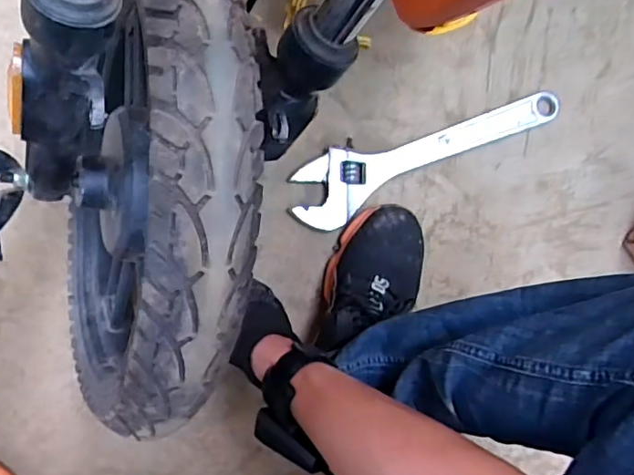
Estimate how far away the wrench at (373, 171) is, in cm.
66.6
